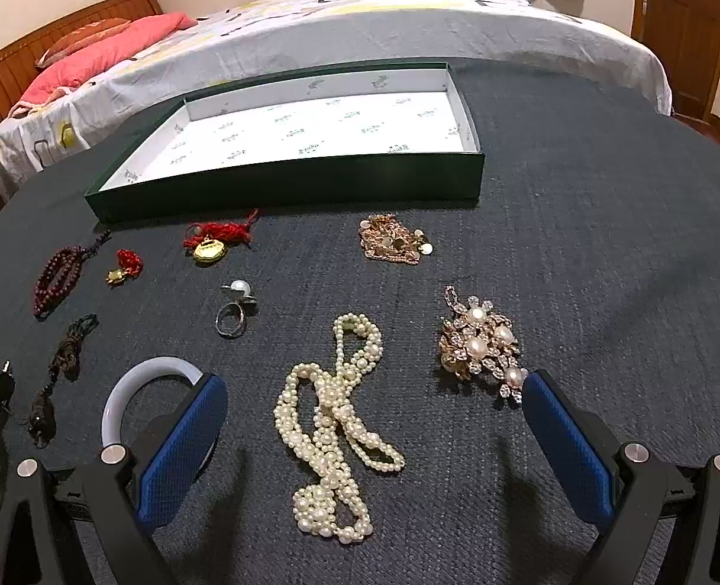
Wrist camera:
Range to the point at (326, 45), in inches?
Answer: 20.0
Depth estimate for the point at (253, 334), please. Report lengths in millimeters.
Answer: 179
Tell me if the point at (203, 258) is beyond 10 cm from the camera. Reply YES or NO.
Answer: YES
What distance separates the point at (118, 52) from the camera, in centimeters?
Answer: 93.3
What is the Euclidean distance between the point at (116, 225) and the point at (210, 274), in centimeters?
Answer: 14.8
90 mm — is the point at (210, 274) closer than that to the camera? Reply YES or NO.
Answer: NO
